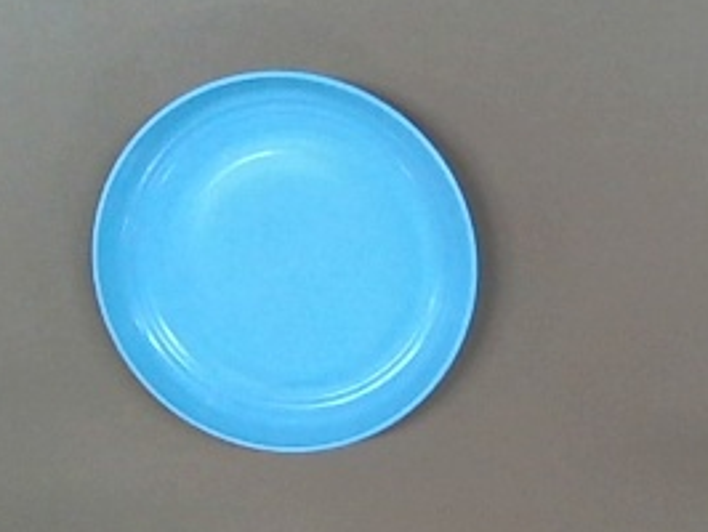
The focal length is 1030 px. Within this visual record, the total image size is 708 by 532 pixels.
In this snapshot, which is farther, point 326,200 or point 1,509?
point 1,509

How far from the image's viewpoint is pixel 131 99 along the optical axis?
557mm

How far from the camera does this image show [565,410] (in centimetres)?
56.3

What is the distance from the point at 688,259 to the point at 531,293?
0.281 feet

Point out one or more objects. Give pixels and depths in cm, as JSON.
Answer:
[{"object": "blue plate", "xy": [283, 262], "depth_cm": 55.8}]

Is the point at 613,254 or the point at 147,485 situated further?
the point at 147,485

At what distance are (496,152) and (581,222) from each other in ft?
0.191

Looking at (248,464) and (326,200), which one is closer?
(326,200)

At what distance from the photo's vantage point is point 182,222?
558 mm

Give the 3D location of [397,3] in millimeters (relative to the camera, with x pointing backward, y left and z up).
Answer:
(-534, -23, 132)

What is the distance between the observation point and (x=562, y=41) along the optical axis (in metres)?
0.528

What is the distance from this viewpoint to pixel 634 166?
1.756 feet

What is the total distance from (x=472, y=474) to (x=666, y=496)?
11.2 centimetres

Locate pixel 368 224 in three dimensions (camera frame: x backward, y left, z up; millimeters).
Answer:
(-549, -8, 21)

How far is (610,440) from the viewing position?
0.564m

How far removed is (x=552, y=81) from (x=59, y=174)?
0.264 m

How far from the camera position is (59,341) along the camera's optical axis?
586 mm

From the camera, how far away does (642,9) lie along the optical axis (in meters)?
0.521
